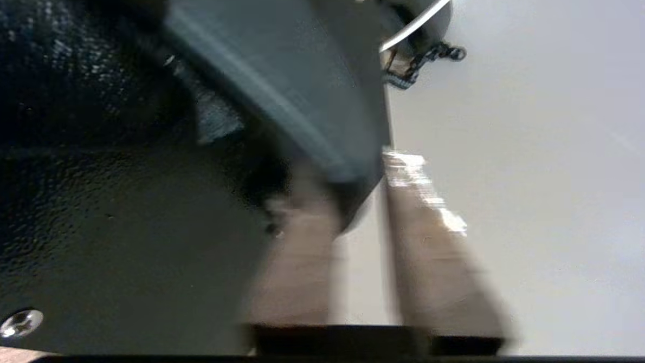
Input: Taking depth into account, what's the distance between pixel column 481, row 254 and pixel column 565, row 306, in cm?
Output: 9.9 cm
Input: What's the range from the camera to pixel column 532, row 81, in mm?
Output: 391 mm
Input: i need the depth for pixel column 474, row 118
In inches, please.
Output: 16.7 in
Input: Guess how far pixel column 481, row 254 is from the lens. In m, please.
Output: 0.423 m
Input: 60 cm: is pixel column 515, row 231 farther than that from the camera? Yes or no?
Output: no
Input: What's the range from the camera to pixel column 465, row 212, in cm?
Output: 43.2 cm
